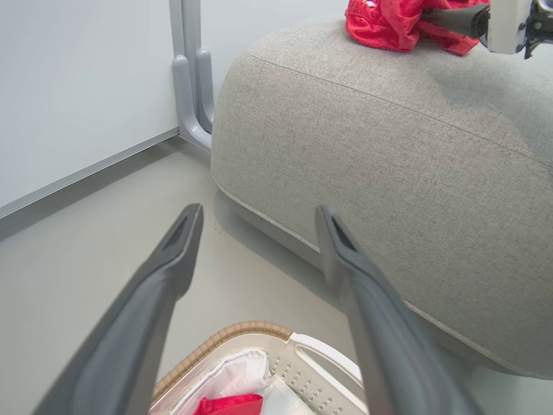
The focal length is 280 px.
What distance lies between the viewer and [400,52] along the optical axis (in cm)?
32.2

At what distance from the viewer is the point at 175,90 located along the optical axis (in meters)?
0.579

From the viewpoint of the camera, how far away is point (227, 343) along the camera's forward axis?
0.900 ft

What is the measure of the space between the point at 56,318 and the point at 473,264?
1.729 feet

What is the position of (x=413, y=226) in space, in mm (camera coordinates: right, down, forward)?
(140, 19, 302)

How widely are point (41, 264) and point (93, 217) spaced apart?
12.0 cm

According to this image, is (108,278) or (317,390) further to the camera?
(108,278)

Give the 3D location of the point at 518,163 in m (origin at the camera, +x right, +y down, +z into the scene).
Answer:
(0.208, -0.038, 0.252)

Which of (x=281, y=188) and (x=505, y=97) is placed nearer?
(x=505, y=97)

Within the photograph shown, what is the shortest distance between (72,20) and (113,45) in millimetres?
71

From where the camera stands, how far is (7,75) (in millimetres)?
329

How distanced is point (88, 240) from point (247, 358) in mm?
366

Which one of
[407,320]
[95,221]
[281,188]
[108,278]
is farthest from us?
[95,221]

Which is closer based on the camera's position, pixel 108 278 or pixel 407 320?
pixel 407 320

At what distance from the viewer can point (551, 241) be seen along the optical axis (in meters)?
0.252

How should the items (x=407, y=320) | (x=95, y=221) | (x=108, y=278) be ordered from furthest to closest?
(x=95, y=221)
(x=108, y=278)
(x=407, y=320)

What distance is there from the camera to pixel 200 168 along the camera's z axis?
658mm

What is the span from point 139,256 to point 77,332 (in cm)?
14.3

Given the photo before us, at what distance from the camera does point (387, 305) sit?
0.071 m

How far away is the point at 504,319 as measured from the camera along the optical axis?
302mm

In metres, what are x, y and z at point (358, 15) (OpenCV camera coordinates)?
(0.096, -0.227, 0.329)

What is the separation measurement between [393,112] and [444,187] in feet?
0.283

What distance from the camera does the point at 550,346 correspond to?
0.293 m
